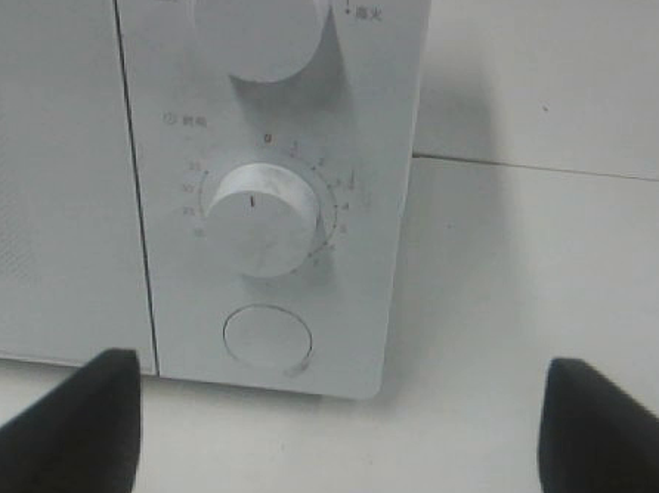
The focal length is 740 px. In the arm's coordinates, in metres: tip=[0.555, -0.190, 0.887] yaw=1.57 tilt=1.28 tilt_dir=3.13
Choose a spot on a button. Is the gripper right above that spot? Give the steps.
Button: at (268, 340)
Where the gripper would land: below the picture
Gap right in the picture ≈ -0.023 m
Gap up in the picture ≈ 0.126 m
Picture right, in the arm's axes = (cos(yaw), sin(yaw)) = (cos(1.57), sin(1.57)) = (0.001, 1.000)
Picture up, in the arm's axes = (-sin(yaw), cos(yaw)) = (-1.000, 0.001)
Move = gap right × picture right + gap up × picture up = -0.023 × (0.001, 1.000) + 0.126 × (-1.000, 0.001) = (-0.126, -0.023) m
Target = tip + move = (0.555, -0.190) + (-0.126, -0.023) = (0.429, -0.213) m
Distance to move = √((-0.126)² + (-0.023)²) = 0.128 m
Lined up (within 0.02 m)? 0.128 ≥ 0.02, so no
